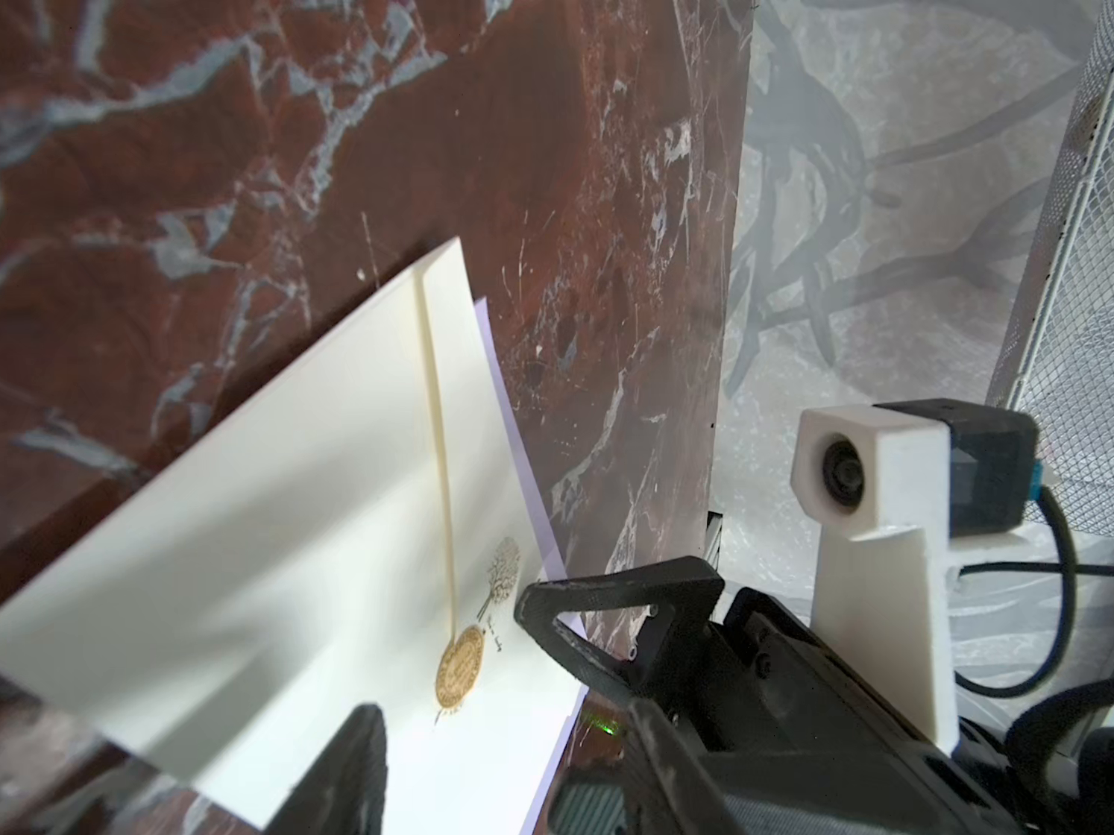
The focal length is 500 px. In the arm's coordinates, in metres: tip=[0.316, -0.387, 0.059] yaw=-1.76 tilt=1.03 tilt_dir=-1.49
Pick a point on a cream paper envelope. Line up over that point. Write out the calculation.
Cream paper envelope: at (247, 607)
Where the gripper would land: (340, 648)
Gap right in the picture ≈ -0.020 m
Gap up in the picture ≈ 0.021 m
Picture right, in the arm's axes = (cos(yaw), sin(yaw)) = (cos(-1.76), sin(-1.76)) = (-0.188, -0.982)
Picture up, in the arm's axes = (-sin(yaw), cos(yaw)) = (0.982, -0.188)
Move = gap right × picture right + gap up × picture up = -0.020 × (-0.188, -0.982) + 0.021 × (0.982, -0.188) = (0.024, 0.016) m
Target = tip + move = (0.316, -0.387) + (0.024, 0.016) = (0.340, -0.371) m
Distance to move = √(0.024² + 0.016²) = 0.029 m
Already lined up (within 0.02 m)? 0.029 ≥ 0.02, so no
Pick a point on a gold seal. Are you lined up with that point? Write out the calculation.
Gold seal: at (460, 663)
Where the gripper would land: (340, 648)
Gap right in the picture ≈ 0.046 m
Gap up in the picture ≈ -0.032 m
Picture right, in the arm's axes = (cos(yaw), sin(yaw)) = (cos(-1.76), sin(-1.76)) = (-0.188, -0.982)
Picture up, in the arm's axes = (-sin(yaw), cos(yaw)) = (0.982, -0.188)
Move = gap right × picture right + gap up × picture up = 0.046 × (-0.188, -0.982) + (-0.032) × (0.982, -0.188) = (-0.040, -0.039) m
Target = tip + move = (0.316, -0.387) + (-0.040, -0.039) = (0.276, -0.426) m
Distance to move = √((-0.040)² + (-0.039)²) = 0.056 m
Lined up (within 0.02 m)? 0.056 ≥ 0.02, so no
